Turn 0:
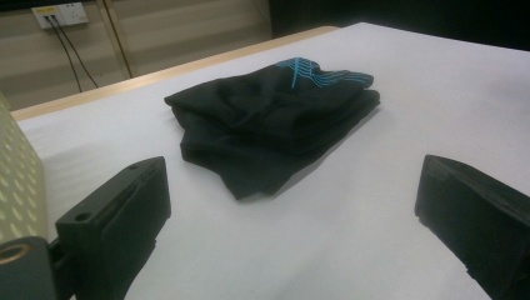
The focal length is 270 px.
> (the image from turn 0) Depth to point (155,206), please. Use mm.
Around 84 mm.
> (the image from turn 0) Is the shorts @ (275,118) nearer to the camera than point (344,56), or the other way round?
The shorts @ (275,118) is in front.
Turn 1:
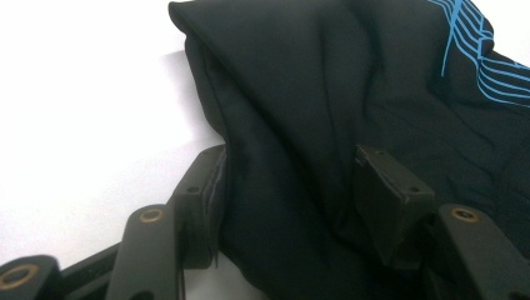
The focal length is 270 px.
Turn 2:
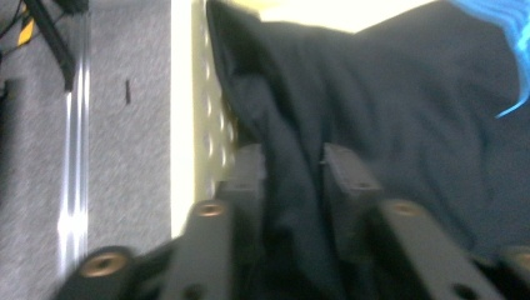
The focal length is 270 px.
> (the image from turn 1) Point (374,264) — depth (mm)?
Looks like 85 mm.
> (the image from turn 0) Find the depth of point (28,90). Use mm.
It's 1113 mm away.
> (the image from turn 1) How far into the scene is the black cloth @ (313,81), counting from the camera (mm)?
About 95 mm from the camera.
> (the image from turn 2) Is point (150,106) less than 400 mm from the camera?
no
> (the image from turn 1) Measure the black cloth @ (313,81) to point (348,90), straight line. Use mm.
Estimated: 19 mm.
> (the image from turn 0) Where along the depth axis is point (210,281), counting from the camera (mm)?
That's 157 mm.
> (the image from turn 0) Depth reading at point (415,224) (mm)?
Point (415,224) sits about 182 mm away.
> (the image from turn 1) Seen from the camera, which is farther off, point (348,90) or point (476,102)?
Point (476,102) is the more distant one.
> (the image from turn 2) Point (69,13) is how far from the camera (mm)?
Estimated at 1051 mm.
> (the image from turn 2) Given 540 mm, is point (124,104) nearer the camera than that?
no
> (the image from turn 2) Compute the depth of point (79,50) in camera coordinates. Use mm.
1017 mm or so.
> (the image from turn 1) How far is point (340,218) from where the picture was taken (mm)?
I'd say 89 mm.
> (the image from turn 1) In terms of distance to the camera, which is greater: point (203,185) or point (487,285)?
Point (203,185).
